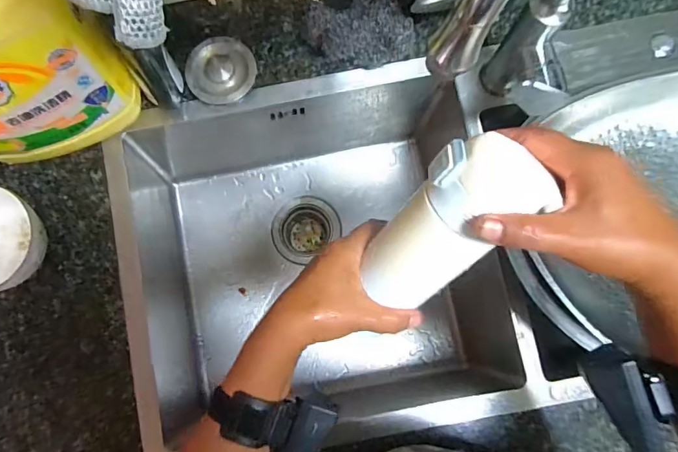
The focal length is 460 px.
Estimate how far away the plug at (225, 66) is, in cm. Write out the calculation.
Edges: (184, 70), (257, 71)
True span: about 8.9 cm
Span in pixels = sqrt((257 - 184)^2 + (71 - 70)^2) = 73 px
Depth = focal length * true span / span in pixels = 460 * 8.9 / 73 = 56.1 cm
